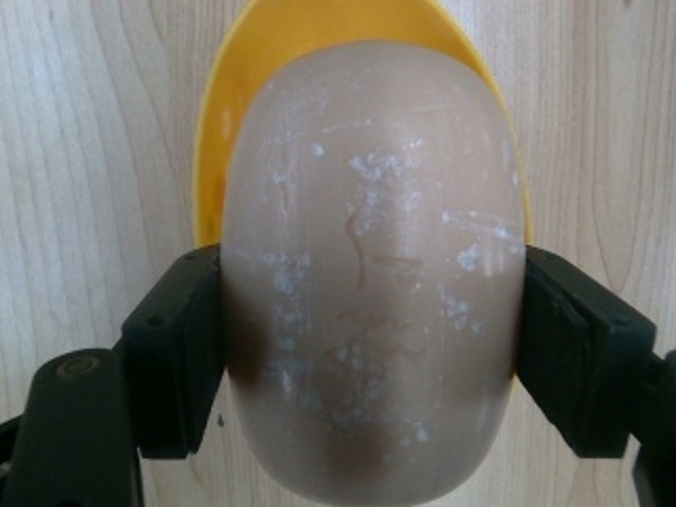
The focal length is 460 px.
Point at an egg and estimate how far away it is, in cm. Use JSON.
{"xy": [374, 246], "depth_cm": 7.2}
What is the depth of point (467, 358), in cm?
7.8
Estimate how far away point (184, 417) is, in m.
0.070
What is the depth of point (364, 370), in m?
0.075
